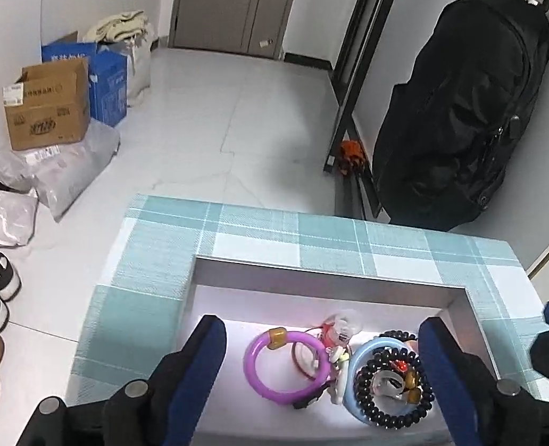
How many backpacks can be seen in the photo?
One backpack
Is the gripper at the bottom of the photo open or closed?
The gripper is open.
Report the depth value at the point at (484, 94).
35.6 centimeters
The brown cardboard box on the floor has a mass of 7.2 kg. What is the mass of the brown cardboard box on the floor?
The brown cardboard box has a mass of 7.2 kg.
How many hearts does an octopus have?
An octopus has three hearts.
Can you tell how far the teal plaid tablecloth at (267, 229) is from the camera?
29.9 centimeters
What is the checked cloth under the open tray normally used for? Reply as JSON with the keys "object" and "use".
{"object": "tablecloth", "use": "covering and protecting a table"}
